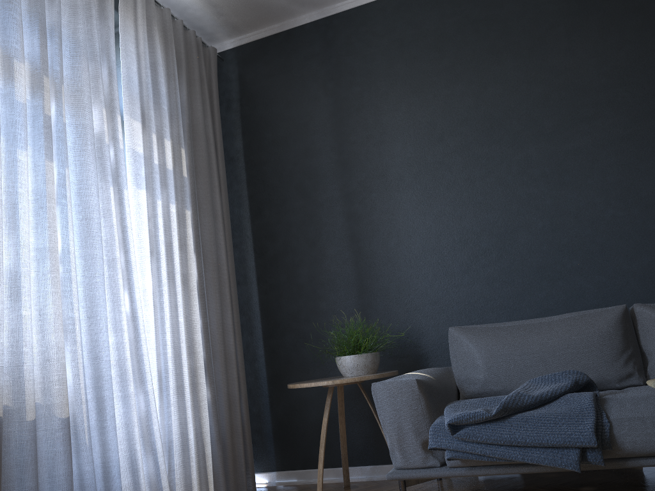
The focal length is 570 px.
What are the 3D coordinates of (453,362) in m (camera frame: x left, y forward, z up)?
(-0.65, 2.93, -0.56)

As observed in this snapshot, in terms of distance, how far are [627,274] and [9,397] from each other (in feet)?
9.39

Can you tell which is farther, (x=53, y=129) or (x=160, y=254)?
(x=160, y=254)

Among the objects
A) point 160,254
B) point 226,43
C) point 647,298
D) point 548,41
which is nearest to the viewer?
point 160,254

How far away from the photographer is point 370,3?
12.1ft

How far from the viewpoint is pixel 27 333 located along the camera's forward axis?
193cm

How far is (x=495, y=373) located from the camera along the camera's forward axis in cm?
275

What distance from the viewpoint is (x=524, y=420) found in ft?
7.15

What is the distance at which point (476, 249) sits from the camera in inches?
128

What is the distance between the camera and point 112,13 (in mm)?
2706

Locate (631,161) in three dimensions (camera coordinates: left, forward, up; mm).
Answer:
(-1624, 3034, 498)

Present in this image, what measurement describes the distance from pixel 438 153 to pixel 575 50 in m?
0.94

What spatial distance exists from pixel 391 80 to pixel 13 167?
2305 mm

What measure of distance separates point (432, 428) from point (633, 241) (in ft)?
5.16

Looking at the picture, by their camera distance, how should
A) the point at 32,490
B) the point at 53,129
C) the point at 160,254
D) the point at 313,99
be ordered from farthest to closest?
the point at 313,99
the point at 160,254
the point at 53,129
the point at 32,490

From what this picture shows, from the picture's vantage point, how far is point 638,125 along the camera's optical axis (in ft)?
9.99

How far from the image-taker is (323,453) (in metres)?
2.82

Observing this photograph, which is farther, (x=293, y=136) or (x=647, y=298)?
(x=293, y=136)

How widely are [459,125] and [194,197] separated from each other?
1605 millimetres

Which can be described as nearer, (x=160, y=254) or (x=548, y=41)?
(x=160, y=254)

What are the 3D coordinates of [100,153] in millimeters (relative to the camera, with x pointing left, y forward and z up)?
(979, 2448, 438)

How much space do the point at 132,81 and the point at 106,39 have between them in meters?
0.24

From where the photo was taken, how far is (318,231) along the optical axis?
360 cm
